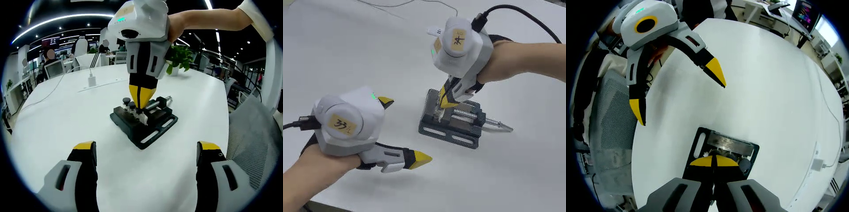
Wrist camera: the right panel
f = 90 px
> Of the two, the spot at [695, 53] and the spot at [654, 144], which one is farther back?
spot at [654, 144]
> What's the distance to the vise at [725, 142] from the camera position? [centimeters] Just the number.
14.1
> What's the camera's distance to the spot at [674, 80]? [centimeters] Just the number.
21.9
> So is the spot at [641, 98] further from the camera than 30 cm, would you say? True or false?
False.
